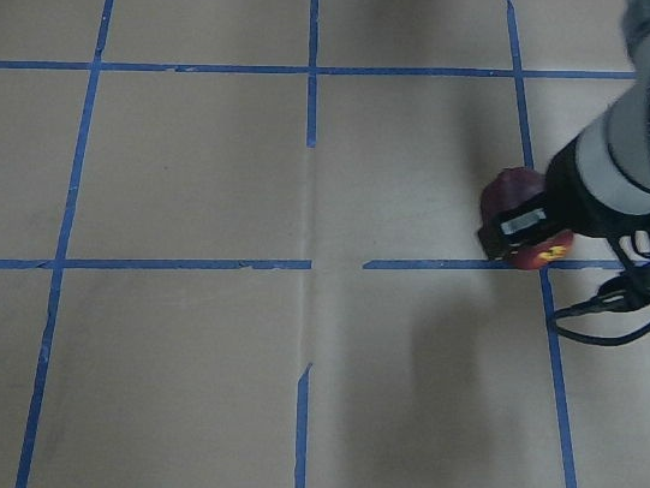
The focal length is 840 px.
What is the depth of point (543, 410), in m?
0.79
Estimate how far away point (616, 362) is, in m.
0.82
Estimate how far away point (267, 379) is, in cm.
79.5
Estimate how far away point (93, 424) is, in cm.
76.6
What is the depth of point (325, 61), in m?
0.98
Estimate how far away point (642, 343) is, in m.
0.83
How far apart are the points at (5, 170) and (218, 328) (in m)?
0.29
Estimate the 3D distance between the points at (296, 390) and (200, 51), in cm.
41.0
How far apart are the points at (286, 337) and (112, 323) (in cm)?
17.0
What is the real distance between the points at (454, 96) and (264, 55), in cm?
22.7
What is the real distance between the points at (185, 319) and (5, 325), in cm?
17.1
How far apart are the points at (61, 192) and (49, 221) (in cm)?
3.4
